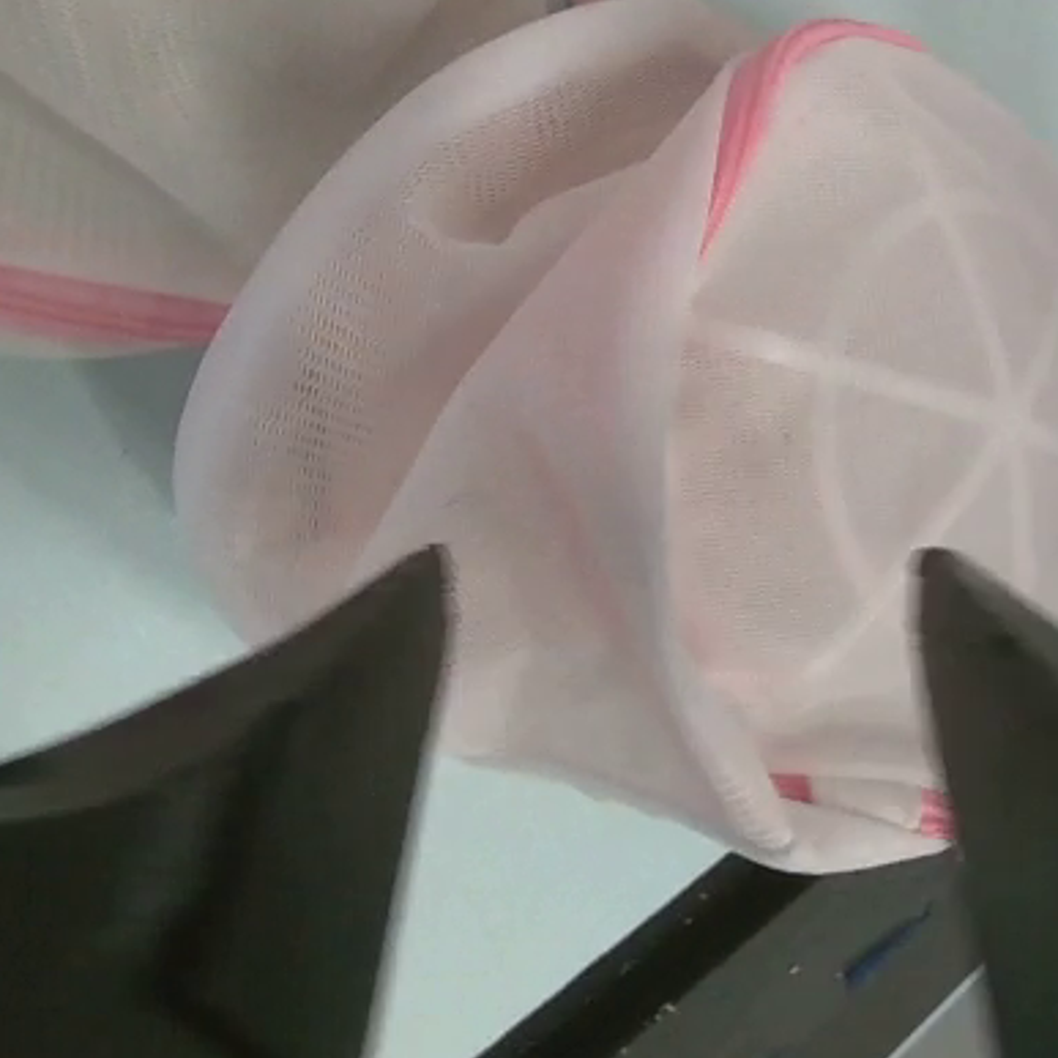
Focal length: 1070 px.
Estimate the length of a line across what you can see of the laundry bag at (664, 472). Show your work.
Actual span: about 14.8 cm
Edges: (497, 762), (914, 42)
Span in pixels = sqrt((914 - 497)^2 + (762 - 42)^2) = 832 px
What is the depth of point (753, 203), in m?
0.168
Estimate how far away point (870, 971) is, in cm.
41.8
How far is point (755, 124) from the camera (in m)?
0.162
